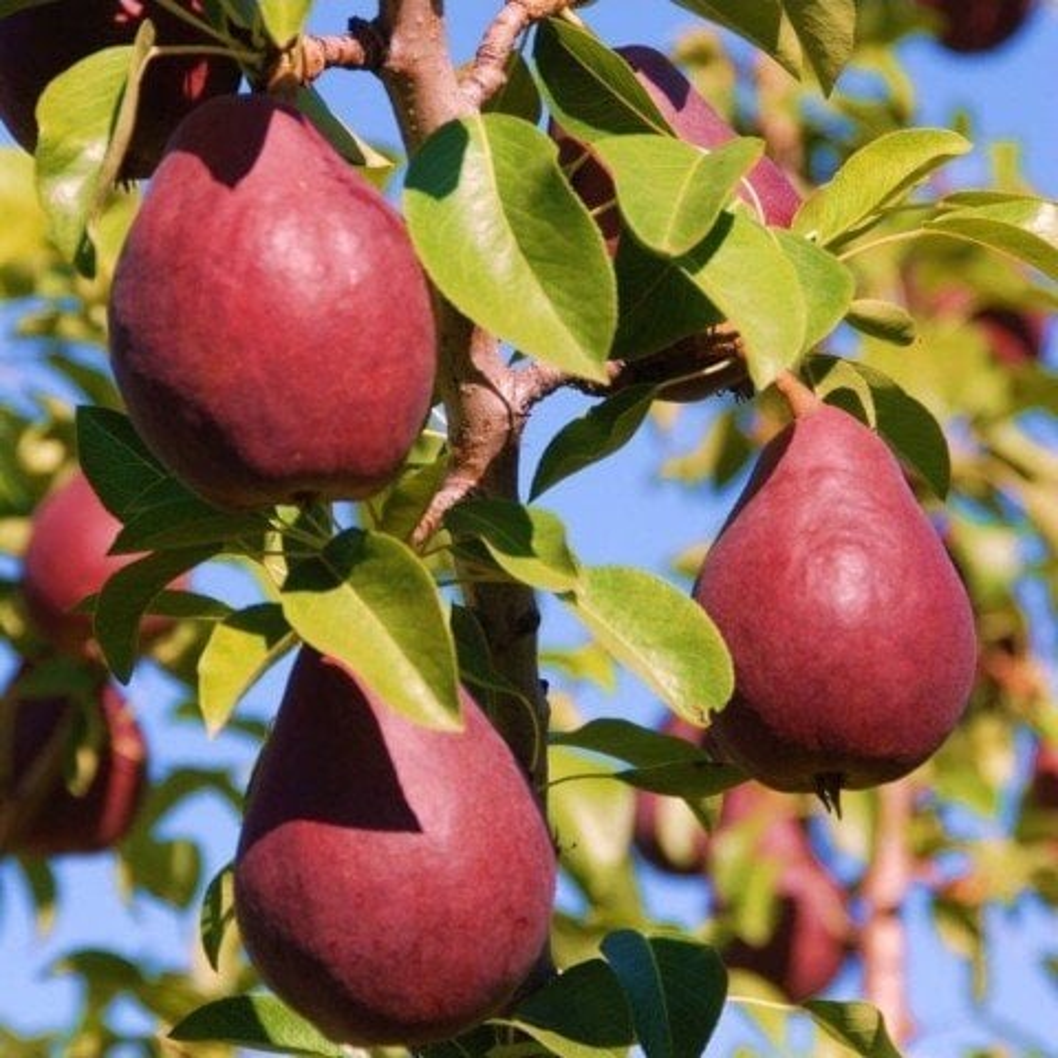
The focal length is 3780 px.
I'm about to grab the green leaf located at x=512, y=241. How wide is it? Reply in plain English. The green leaf located at x=512, y=241: about 3.8 cm.
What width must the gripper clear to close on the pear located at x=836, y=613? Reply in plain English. I'd say 6.1 cm.
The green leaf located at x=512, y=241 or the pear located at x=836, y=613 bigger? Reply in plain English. bigger is the pear
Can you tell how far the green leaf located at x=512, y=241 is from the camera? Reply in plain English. Depth: 86.8 cm.
